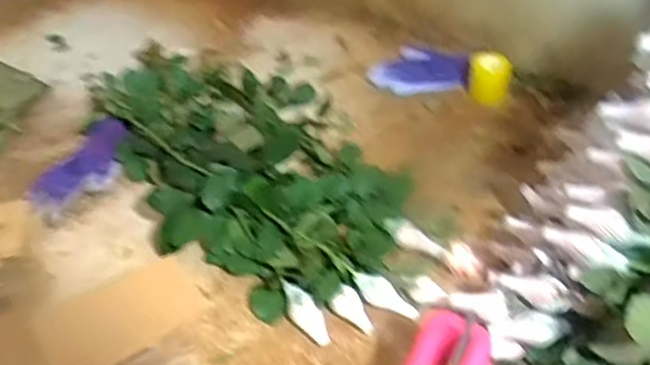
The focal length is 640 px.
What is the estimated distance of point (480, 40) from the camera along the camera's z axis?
1205 mm

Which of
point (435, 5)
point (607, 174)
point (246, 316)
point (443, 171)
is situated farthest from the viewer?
point (435, 5)

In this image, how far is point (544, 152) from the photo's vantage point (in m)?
1.019

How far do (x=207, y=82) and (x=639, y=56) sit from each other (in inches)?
26.87

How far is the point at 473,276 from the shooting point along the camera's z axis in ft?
2.665

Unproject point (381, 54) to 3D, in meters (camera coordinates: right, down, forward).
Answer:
(0.107, -0.240, 1.195)

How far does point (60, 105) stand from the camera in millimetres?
1094

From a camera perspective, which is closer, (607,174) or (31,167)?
(607,174)

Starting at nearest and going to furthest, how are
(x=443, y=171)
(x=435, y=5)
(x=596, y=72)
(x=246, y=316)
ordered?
(x=246, y=316) → (x=443, y=171) → (x=596, y=72) → (x=435, y=5)

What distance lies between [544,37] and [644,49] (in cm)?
48.5

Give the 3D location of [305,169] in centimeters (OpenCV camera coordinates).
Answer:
(-3.0, -1.9, 96.9)

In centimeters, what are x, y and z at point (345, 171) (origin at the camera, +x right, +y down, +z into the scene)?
(3.1, -1.6, 95.5)

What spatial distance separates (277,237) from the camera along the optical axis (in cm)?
82.9

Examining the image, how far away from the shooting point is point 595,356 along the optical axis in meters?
0.656

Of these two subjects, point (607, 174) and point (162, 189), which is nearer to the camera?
point (607, 174)

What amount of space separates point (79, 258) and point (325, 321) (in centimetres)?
34.4

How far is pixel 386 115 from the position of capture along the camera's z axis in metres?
1.053

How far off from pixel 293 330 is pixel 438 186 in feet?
1.020

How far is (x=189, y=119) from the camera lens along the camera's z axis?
39.17 inches

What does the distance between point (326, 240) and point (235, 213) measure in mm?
128

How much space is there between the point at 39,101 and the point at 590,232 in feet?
3.033

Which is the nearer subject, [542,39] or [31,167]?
[31,167]

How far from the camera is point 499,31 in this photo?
3.836 ft
